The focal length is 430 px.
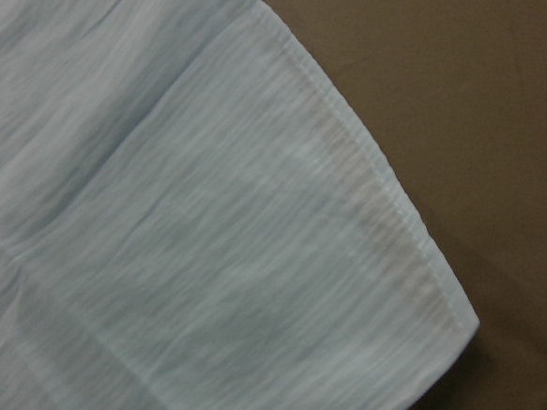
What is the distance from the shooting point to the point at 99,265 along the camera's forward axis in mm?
183

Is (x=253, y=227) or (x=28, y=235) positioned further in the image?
(x=28, y=235)

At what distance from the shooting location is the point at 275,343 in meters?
0.160

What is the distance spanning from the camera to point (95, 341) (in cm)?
17.6

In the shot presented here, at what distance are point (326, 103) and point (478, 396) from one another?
0.394ft

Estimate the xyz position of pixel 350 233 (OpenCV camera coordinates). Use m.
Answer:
(0.029, 0.011, 0.163)

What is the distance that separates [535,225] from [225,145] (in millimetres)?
120

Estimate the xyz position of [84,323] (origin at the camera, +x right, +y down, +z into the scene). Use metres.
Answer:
(-0.077, 0.048, 0.178)

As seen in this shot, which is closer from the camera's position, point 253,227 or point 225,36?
point 253,227

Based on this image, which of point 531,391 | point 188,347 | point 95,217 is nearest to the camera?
point 531,391

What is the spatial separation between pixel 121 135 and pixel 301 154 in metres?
0.082

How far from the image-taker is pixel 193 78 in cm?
19.2

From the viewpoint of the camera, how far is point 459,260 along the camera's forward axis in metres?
0.154

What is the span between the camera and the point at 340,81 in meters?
0.178

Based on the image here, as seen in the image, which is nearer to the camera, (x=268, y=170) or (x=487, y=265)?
(x=487, y=265)

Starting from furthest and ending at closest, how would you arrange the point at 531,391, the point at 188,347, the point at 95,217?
the point at 95,217 > the point at 188,347 > the point at 531,391

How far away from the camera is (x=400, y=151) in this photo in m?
0.166

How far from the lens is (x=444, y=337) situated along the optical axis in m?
0.148

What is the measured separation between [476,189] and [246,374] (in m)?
0.108

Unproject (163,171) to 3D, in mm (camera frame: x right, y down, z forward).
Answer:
(-47, -14, 185)

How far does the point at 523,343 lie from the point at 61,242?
18.3 centimetres

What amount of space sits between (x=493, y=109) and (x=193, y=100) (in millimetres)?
121

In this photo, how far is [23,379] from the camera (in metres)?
0.179
